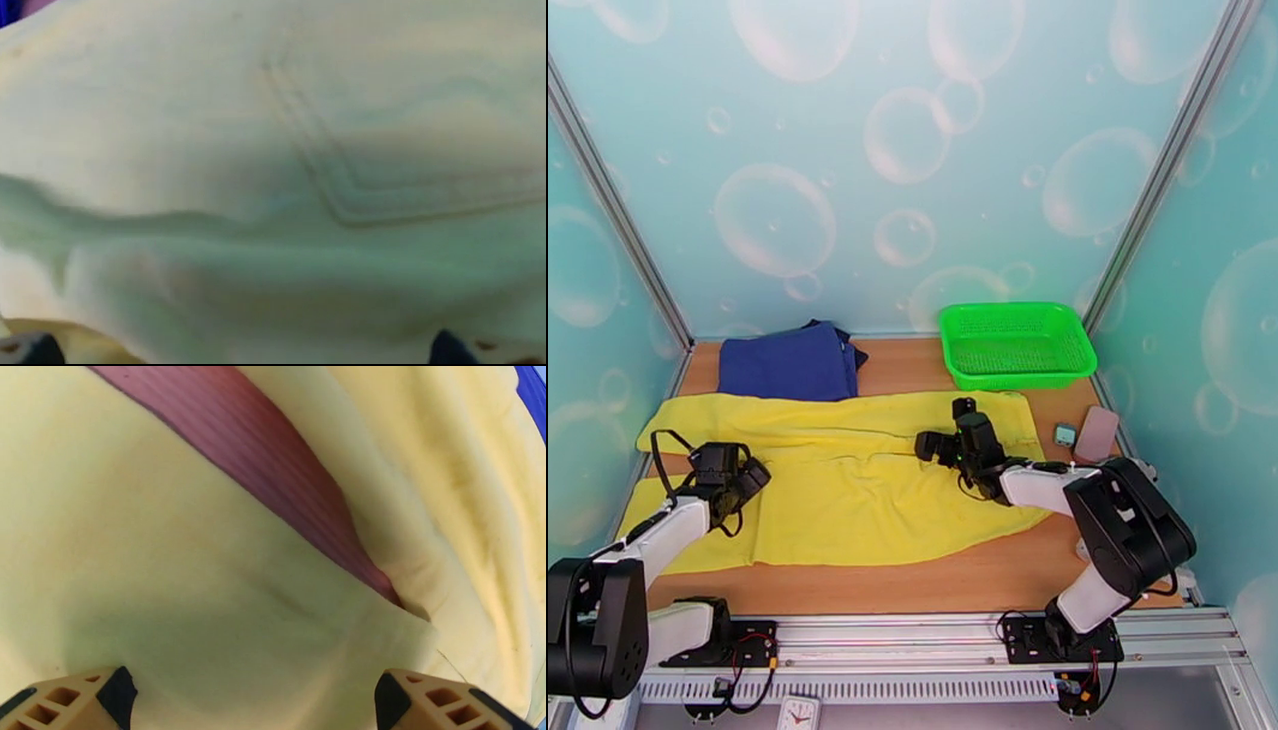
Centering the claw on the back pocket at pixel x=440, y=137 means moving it 5.5 cm right and 3.5 cm up.
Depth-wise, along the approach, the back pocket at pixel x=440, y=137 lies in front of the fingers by 4.7 cm.
